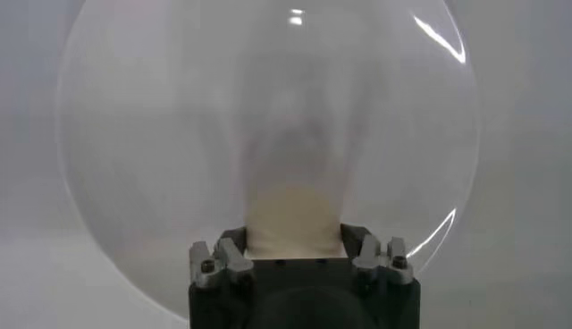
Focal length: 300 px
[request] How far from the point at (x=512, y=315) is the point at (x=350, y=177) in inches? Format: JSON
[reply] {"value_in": 9.0}
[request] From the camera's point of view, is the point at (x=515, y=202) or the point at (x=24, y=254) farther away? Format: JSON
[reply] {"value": "point at (x=515, y=202)"}
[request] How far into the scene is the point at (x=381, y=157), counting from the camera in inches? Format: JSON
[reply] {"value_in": 10.1}
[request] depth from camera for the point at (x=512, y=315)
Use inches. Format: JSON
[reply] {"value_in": 11.7}
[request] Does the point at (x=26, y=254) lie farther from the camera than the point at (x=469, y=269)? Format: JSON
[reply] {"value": false}
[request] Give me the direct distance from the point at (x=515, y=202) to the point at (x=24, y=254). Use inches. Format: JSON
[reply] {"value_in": 16.8}
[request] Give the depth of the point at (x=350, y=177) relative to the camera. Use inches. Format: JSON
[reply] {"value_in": 10.0}
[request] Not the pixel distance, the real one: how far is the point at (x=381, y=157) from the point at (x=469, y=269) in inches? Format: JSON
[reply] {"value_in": 5.8}
